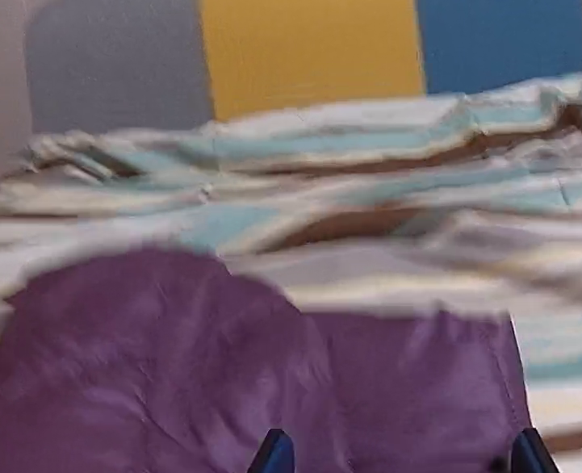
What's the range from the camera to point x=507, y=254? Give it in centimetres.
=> Point x=507, y=254 sits about 32.3 cm away.
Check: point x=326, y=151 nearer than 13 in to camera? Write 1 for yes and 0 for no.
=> 0
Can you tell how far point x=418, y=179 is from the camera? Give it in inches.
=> The camera is 24.5 in from point x=418, y=179.
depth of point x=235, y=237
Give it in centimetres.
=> Approximately 46.4 cm.
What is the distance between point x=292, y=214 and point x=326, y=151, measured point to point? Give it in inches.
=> About 15.6 in, straight-line.
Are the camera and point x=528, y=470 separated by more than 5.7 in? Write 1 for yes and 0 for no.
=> 0
